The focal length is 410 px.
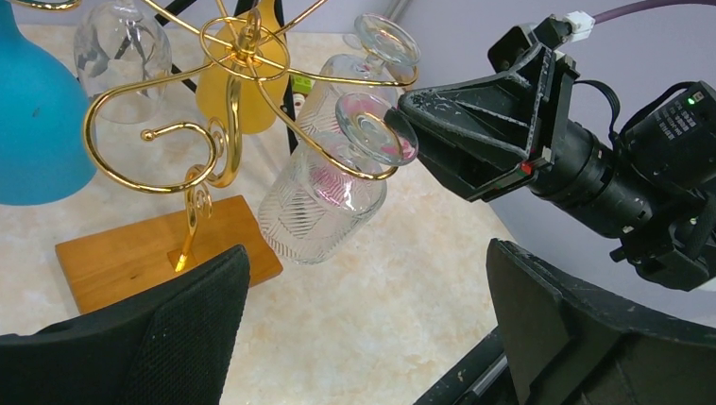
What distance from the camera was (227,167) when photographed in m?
0.32

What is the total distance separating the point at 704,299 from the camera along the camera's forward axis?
670mm

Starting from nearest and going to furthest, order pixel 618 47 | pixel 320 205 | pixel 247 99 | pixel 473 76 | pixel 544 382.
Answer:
pixel 544 382
pixel 320 205
pixel 247 99
pixel 618 47
pixel 473 76

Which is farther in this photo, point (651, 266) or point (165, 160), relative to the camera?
point (165, 160)

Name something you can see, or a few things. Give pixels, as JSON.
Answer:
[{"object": "wine glass", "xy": [325, 198]}]

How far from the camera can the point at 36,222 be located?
446mm

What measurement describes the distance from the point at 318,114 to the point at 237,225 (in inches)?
12.66

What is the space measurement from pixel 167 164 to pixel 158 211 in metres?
0.08

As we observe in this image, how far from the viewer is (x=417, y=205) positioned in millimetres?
746

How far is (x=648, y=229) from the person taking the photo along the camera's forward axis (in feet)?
0.95

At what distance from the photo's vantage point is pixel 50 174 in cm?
25.3

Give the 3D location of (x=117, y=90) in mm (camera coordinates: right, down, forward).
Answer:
(-111, -52, 191)

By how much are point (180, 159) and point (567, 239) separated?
0.73 meters

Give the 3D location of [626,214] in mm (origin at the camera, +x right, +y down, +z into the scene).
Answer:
(193, 9, 284)

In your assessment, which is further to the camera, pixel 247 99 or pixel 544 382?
pixel 247 99

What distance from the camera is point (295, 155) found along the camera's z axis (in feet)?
0.86

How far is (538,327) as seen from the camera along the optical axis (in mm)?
103

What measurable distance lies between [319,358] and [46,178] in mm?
357
